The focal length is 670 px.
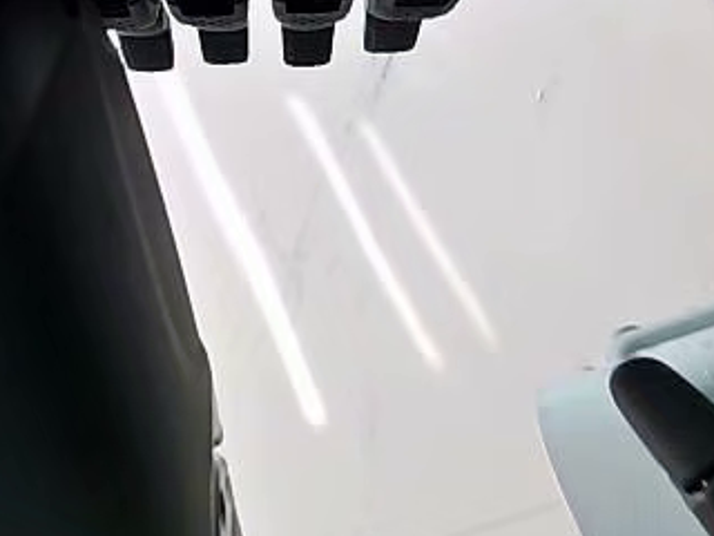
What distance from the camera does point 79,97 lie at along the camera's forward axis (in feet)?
0.174

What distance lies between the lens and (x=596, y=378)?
19.2 centimetres

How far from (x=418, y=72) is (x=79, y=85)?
824 mm

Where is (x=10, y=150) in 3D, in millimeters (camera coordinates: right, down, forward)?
(-26, -8, 46)

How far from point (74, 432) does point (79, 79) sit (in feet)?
0.099

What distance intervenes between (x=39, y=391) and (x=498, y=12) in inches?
32.40

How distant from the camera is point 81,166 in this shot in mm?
54

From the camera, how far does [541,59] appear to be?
77.3cm

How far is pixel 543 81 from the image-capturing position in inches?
30.42

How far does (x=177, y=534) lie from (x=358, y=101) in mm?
845

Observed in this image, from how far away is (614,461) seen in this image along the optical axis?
0.598 ft

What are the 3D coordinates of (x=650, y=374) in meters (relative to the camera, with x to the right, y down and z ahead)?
(0.069, 0.024, 0.177)

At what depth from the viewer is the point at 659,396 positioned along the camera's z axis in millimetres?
173

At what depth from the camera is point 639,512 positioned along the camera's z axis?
180 mm

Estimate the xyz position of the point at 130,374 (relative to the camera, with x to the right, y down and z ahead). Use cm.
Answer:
(-2.1, 1.0, 6.1)

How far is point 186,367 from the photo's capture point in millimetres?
74
